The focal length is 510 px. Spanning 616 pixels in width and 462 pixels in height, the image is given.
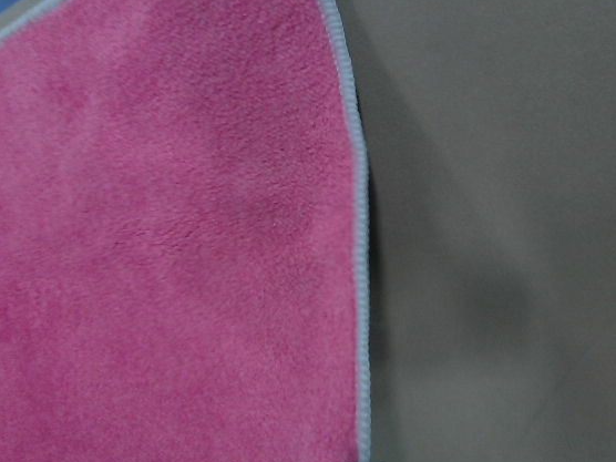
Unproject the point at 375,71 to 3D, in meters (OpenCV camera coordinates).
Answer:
(0.025, -0.059, 0.187)

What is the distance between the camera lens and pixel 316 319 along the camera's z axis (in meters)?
0.202

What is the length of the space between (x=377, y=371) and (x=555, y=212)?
0.092 metres

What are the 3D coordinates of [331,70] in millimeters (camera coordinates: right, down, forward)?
(9, -60, 190)

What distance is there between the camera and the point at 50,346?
26.9 cm

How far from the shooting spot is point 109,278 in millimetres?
247

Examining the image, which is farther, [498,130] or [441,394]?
[441,394]

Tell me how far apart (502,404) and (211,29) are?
185mm

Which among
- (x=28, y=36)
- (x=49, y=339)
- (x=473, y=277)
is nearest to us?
(x=473, y=277)

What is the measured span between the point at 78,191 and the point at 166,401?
0.108 meters

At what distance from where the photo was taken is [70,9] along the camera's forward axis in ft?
0.768

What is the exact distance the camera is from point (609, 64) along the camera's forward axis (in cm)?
15.8

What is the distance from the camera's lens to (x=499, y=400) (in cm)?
19.1

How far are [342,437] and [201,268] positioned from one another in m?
0.091

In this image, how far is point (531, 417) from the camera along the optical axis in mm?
188

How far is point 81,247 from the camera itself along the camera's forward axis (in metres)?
0.250

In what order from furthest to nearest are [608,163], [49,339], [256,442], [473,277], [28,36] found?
[49,339] > [28,36] > [256,442] > [473,277] > [608,163]

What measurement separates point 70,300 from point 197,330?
7.7cm

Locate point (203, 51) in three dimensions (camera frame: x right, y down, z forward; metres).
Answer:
(-0.043, -0.074, 0.209)

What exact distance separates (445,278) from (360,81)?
0.264 ft

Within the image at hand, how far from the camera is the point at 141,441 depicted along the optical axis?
9.64 inches

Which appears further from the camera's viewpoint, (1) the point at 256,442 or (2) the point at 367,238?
(1) the point at 256,442

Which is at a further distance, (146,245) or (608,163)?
(146,245)
